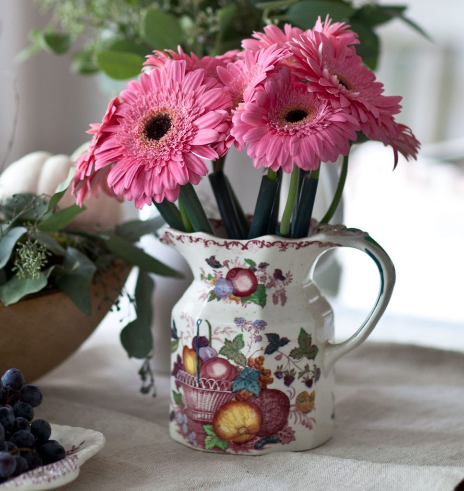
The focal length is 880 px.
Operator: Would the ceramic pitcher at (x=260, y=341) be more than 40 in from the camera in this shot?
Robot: No.
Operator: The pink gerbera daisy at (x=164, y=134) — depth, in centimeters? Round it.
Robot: Somewhere near 60 cm.
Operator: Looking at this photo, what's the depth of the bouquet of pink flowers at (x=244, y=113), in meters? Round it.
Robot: Looks like 0.57 m.
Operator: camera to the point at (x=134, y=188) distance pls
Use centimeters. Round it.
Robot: Approximately 59 cm.
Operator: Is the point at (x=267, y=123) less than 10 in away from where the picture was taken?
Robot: No.
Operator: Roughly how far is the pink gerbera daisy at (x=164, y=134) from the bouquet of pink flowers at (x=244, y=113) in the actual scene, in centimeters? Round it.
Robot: About 6 cm.
